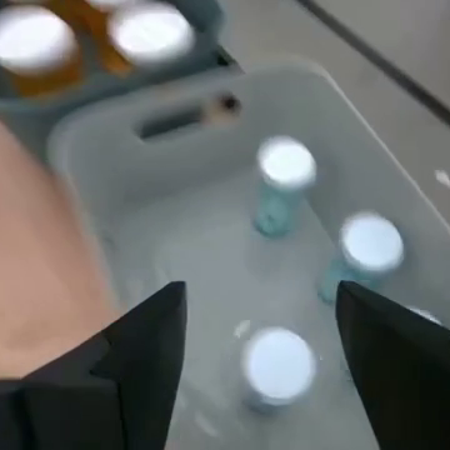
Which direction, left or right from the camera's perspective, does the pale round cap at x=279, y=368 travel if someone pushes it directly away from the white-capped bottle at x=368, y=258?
Left.
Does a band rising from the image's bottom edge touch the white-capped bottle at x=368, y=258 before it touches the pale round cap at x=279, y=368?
No.
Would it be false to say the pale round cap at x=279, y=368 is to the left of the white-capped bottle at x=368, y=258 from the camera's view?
No.
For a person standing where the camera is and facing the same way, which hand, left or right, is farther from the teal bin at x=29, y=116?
Right.
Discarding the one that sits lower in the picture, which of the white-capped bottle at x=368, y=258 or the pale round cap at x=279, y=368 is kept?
The white-capped bottle.
